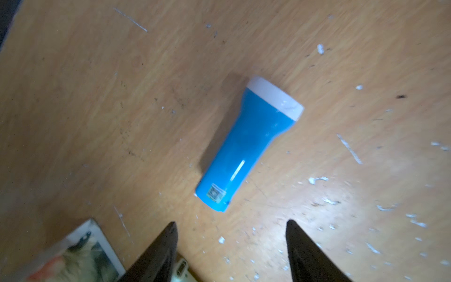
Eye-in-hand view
[INFO] approach-axis distance from fingertips to the blue flashlight at (246,146): 5.0cm
[INFO] the blue flashlight at (246,146) in-plane TCP correction: 1.1cm to the right; 2.7cm up
